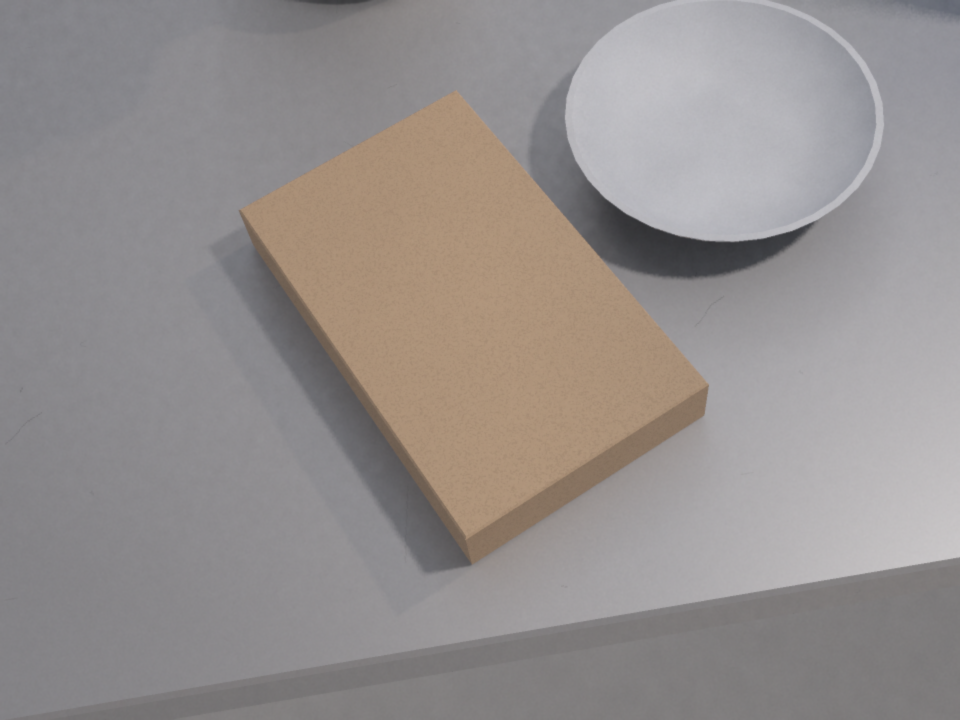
Depth to the bowl at 724,118, please.
A. 56.5 cm
B. 29.4 cm
A. 56.5 cm
Let me know the depth of the box at 473,322.
A. 102.5 cm
B. 49.8 cm
B. 49.8 cm
please estimate depth for the spot at pixel 528,221
A. 51.9 cm
B. 24.6 cm
C. 231.7 cm
D. 109.6 cm
A. 51.9 cm
What's the range from the camera to the spot at pixel 922,474?
A. 48.1 cm
B. 24.5 cm
C. 12.4 cm
D. 94.6 cm
A. 48.1 cm
